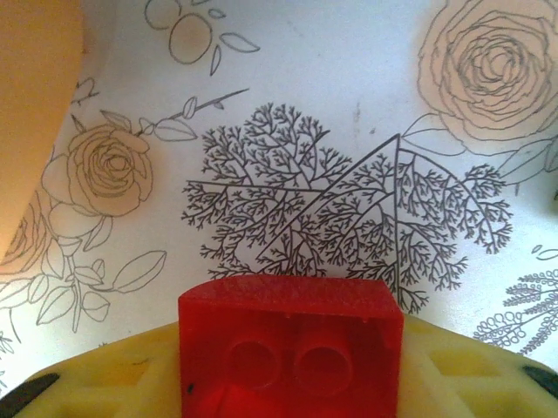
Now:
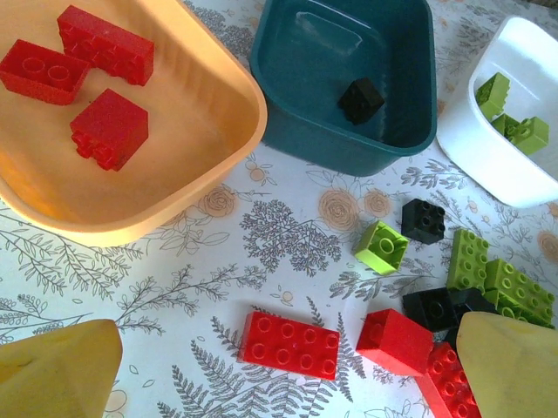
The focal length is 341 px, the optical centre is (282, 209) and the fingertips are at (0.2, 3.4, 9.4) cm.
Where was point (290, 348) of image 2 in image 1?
out of view
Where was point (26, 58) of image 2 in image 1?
out of view
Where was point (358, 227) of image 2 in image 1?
out of view
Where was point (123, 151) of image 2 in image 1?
out of view
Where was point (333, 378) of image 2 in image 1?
out of view
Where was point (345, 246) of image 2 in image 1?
[528, 195]
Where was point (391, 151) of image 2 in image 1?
out of view
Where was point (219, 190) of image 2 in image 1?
[103, 135]
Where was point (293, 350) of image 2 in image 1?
out of view
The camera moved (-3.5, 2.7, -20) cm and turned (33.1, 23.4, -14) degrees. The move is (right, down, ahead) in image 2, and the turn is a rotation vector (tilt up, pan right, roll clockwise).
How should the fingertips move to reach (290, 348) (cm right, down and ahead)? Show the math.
Match in image 1: out of view, so can't triangulate
Estimated depth ≈ 22.0 cm
Right of the camera = (x − centre x) × depth ÷ focal length = (290 − 282) × 22.0 ÷ 341 = 0.5 cm
Down from the camera = (y − centre y) × depth ÷ focal length = (348 − 209) × 22.0 ÷ 341 = 9.0 cm
Offset = (right, down, depth) − fingertips = (0.5, 9.0, 22.0) − (0.2, 3.4, 9.4) = (0.3, 5.6, 12.6) cm
Between the fingers? no
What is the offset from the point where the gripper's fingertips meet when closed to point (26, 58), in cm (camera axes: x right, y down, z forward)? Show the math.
Match in image 1: out of view, so can't triangulate
Estimated depth ≈ 23.0 cm
Right of the camera ≈ -17.5 cm
Down from the camera ≈ -10.3 cm
Offset = (right, down, depth) − fingertips = (-17.5, -10.3, 23.0) − (0.2, 3.4, 9.4) = (-17.7, -13.7, 13.6) cm
Between the fingers? no
